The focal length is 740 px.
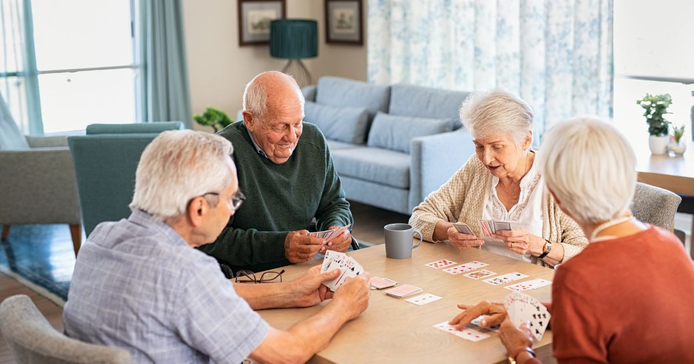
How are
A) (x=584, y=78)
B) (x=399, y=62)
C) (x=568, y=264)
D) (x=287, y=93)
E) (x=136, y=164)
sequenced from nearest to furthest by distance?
(x=568, y=264) → (x=287, y=93) → (x=136, y=164) → (x=584, y=78) → (x=399, y=62)

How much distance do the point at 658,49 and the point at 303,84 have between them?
3.78 meters

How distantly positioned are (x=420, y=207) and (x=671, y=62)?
3052 millimetres

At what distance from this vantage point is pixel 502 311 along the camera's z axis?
183 centimetres

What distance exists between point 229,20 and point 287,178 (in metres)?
4.93

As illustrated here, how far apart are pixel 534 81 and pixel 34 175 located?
140 inches

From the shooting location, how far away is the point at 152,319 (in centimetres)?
153

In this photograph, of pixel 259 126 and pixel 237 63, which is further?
pixel 237 63

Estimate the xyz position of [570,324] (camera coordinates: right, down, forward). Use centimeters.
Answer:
(45, 29, 149)

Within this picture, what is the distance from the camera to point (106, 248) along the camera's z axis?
5.32ft

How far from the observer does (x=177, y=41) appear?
271 inches

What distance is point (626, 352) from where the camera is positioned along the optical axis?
4.90 feet

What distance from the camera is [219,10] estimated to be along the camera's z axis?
722 centimetres

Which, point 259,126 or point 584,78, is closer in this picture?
point 259,126

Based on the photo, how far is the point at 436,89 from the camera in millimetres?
5895

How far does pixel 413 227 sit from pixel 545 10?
11.1 ft

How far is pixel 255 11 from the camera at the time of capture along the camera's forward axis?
743 cm

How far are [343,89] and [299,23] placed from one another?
0.85 m

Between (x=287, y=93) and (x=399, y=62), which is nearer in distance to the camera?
(x=287, y=93)

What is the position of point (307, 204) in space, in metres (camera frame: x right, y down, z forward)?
(-0.15, 0.09, 2.78)

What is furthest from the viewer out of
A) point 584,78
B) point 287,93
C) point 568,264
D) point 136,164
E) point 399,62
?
point 399,62

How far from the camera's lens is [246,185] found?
2.63 meters

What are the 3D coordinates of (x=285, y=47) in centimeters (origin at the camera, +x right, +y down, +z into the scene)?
(-58, -127, 702)
